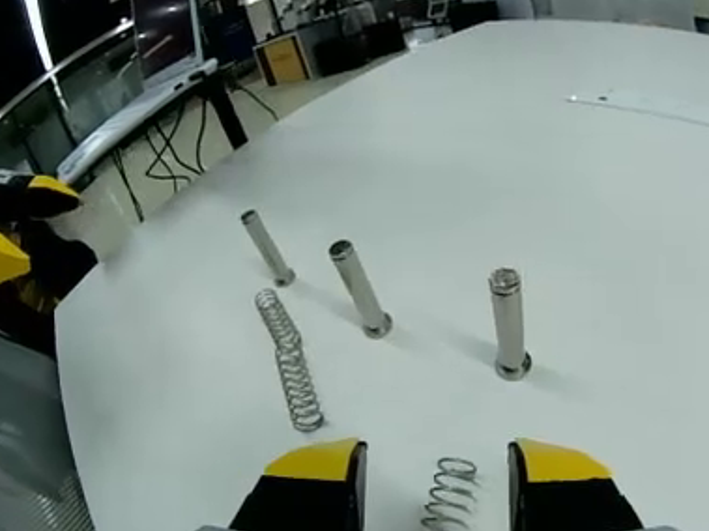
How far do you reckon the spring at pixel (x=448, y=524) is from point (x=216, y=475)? About 12.2 cm
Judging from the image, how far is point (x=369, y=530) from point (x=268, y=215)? About 29.7 cm
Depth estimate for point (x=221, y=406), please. About 21.5 cm
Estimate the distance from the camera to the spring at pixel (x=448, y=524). About 12.6 cm
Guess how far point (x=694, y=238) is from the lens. About 17.4 cm
